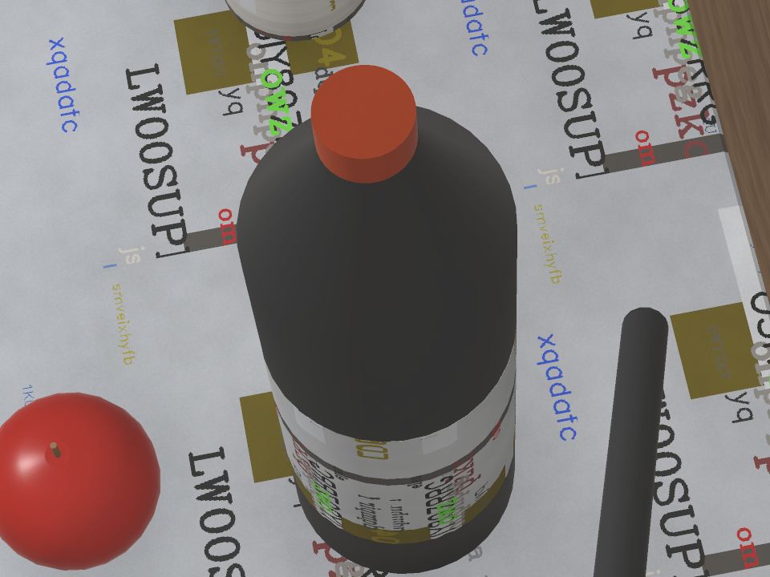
Operator: what is distance of the bottle at 387,321 to the camera
Measure in cm.
Robot: ~74.5 centimetres
Operator: The spot at 111,397 and the spot at 431,466: which of them is farther from the lens?
Robot: the spot at 111,397
Operator: Of the spot at 414,121 and the spot at 6,143, which has the smaller depth?
Robot: the spot at 414,121
